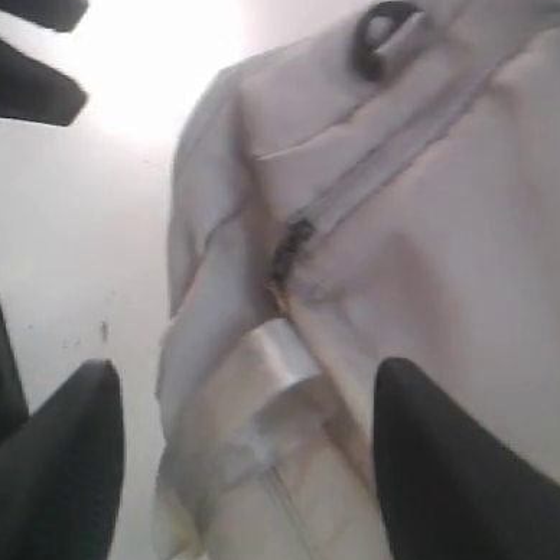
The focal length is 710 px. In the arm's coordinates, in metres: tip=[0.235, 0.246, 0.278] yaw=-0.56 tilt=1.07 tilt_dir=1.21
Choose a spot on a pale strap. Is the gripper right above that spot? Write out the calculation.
Pale strap: pixel (263, 435)
Spot straight below the gripper: below the image
Offset right in the image ~ -0.048 m
Offset up in the image ~ 0.071 m
Image right, in the arm's axes = (cos(yaw), sin(yaw)) = (cos(-0.56), sin(-0.56)) = (0.847, -0.531)
Image up, in the arm's axes = (-sin(yaw), cos(yaw)) = (0.531, 0.847)
Move = offset right * image right + offset up * image up = -0.048 * (0.847, -0.531) + 0.071 * (0.531, 0.847) = (-0.003, 0.086) m
Target = tip + move = (0.235, 0.246) + (-0.003, 0.086) = (0.232, 0.332) m
Distance to move = sqrt((-0.003)**2 + 0.086**2) = 0.086 m
Lined up (within 0.02 m)? 0.086 >= 0.02, so no
